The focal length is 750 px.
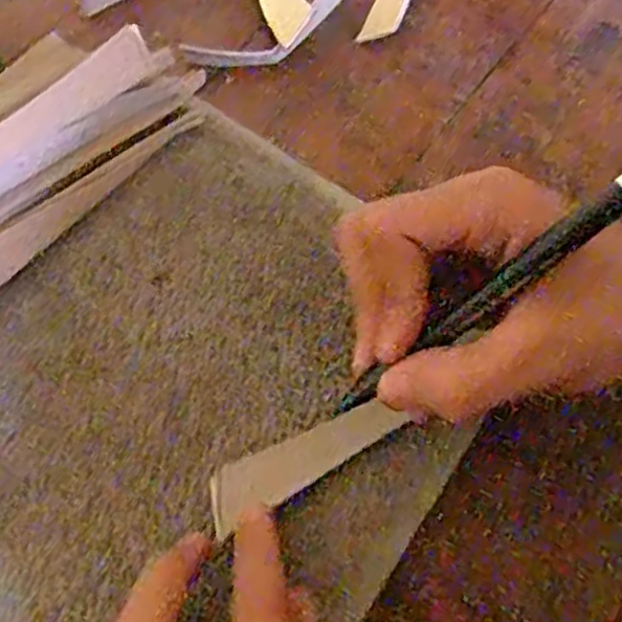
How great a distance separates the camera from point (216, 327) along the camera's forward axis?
319 mm

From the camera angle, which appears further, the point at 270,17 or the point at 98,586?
the point at 270,17

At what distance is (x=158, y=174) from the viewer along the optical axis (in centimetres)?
34.8

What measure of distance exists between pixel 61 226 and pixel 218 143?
0.083 m

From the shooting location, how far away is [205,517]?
0.932ft

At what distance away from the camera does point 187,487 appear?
11.42 inches

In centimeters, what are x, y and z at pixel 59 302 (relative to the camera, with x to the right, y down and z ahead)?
(-10.7, -0.4, 31.8)

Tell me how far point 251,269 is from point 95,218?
7.5 cm

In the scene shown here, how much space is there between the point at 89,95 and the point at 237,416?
154mm

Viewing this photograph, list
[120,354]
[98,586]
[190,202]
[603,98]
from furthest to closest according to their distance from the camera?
[603,98] > [190,202] > [120,354] > [98,586]

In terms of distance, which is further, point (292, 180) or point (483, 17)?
point (483, 17)

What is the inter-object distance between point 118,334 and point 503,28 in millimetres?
271

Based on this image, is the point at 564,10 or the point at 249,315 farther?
the point at 564,10

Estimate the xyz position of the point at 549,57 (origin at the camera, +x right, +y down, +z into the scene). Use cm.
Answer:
(13.2, -14.1, 40.5)

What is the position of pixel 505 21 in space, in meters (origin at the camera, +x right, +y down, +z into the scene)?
(0.111, -0.165, 0.412)

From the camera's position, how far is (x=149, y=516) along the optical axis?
0.938 ft

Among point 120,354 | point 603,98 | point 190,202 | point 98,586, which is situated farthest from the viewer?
point 603,98

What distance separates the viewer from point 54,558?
0.280m

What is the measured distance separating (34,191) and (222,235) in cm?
8.3

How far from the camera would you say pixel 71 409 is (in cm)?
30.1

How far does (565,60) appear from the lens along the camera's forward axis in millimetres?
405

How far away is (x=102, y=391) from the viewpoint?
305 mm

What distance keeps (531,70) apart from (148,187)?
219mm
